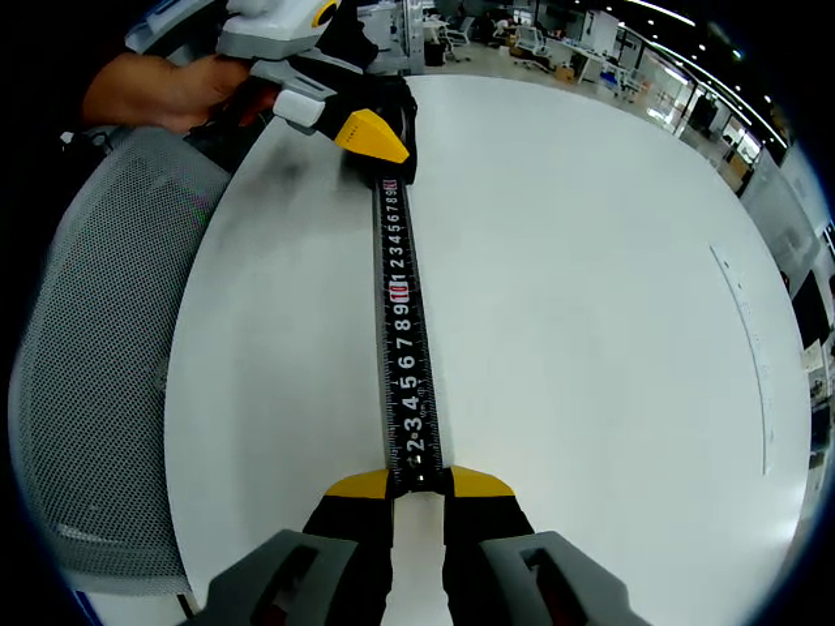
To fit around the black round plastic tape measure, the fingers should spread 2.2 centimeters.
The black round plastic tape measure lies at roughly 10.5 centimeters from the camera.
